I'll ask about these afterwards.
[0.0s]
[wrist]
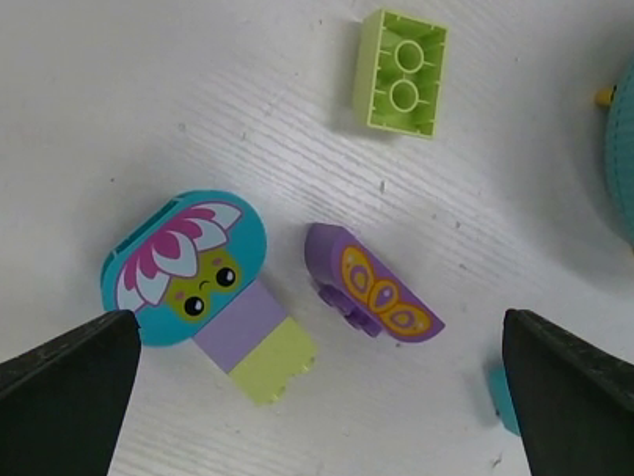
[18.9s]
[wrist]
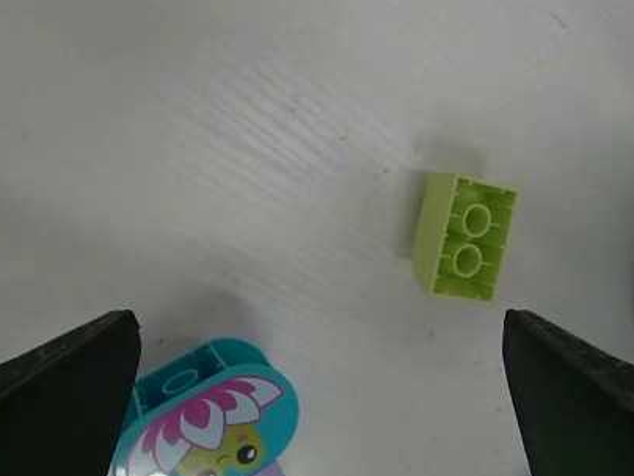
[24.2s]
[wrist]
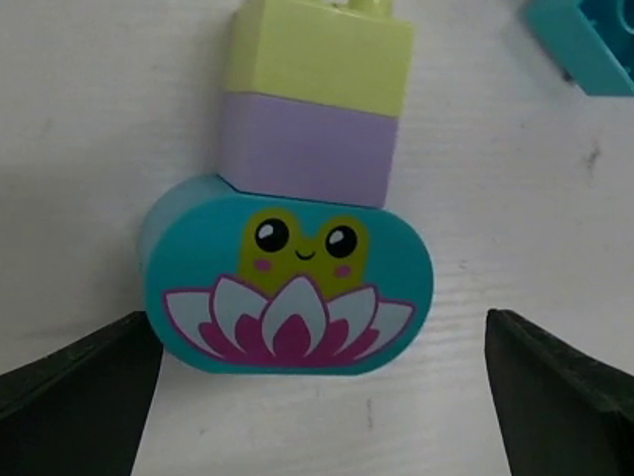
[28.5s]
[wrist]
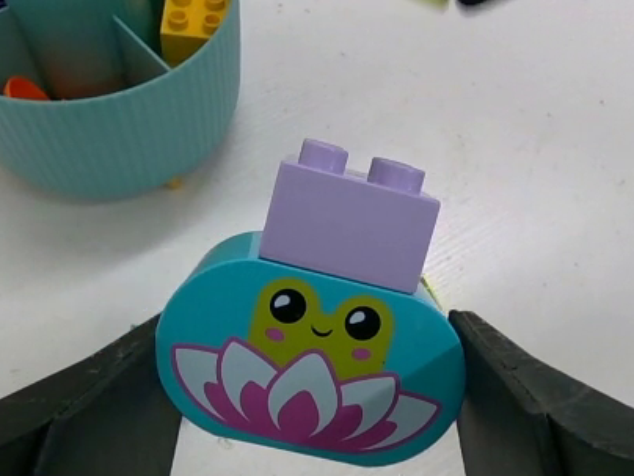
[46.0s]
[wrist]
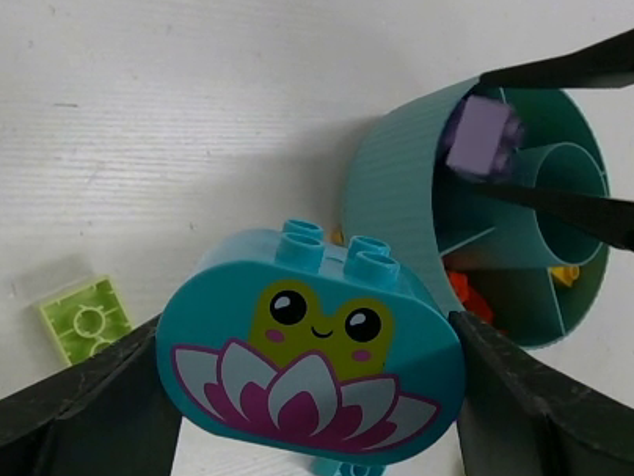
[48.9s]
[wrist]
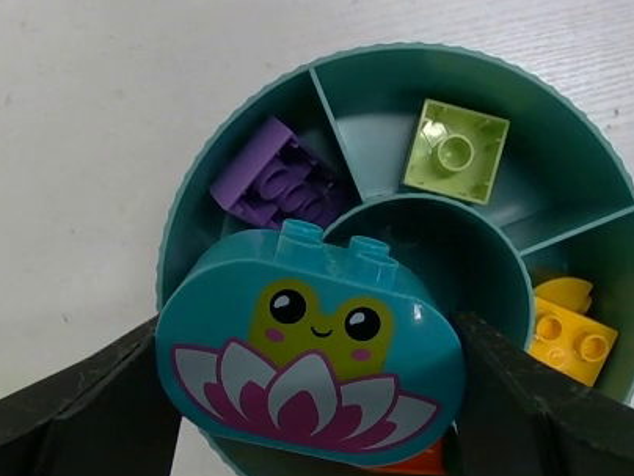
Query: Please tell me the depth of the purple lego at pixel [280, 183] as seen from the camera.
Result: 20.7 cm.
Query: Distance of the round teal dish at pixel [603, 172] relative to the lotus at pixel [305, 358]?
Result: 11.6 cm.
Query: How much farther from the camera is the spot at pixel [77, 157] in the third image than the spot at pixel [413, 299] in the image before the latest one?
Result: 2.1 cm.
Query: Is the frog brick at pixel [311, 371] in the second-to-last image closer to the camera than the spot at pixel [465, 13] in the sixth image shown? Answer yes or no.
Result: Yes.
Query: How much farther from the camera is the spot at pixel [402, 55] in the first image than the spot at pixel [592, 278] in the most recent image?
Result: 5.3 cm.
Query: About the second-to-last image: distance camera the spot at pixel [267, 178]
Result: 34.5 cm.
